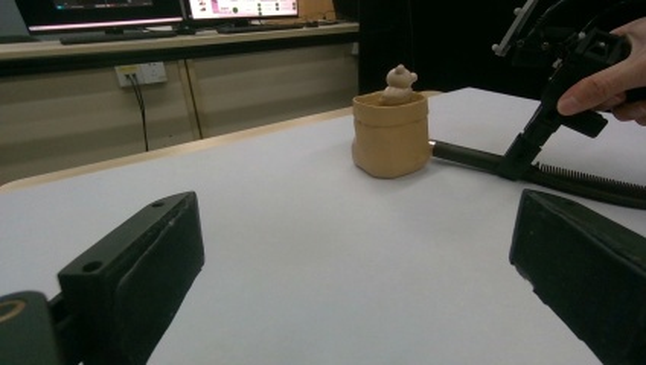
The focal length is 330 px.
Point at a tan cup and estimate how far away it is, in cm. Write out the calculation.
Position in the image: (392, 137)
Edge pixels: (355, 134), (427, 134)
Size in pixels = 427 − 355 = 72 px
Real size ≈ 7.3 cm
Depth = focal length × real size / size in pixels = 330 × 7.3 / 72 = 33.5 cm
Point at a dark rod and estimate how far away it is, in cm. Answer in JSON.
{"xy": [466, 157], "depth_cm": 35.1}
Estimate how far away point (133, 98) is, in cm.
129.3
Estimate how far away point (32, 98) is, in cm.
113.7
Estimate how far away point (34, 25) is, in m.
1.357
